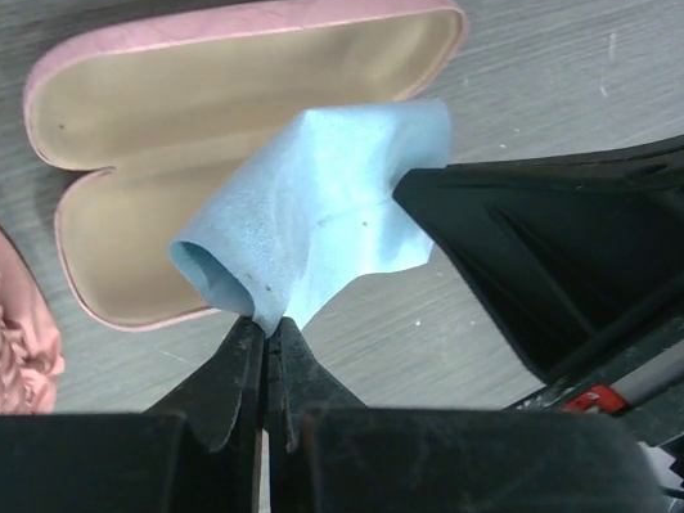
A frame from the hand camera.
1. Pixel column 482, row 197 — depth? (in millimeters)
179
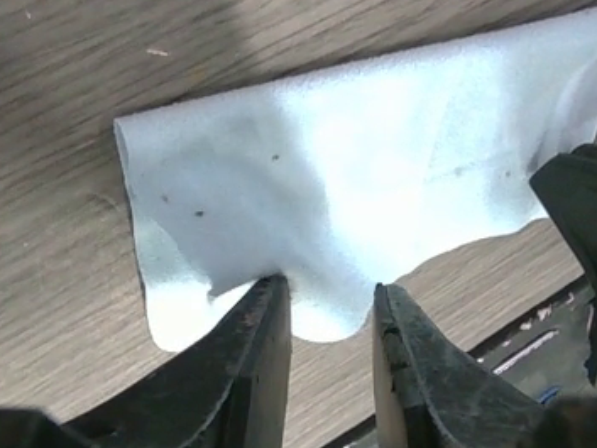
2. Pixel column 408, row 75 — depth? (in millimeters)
147
